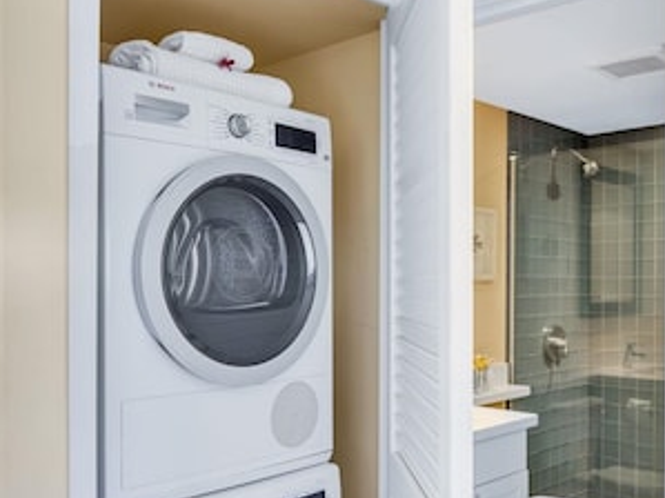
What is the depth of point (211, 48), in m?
1.718
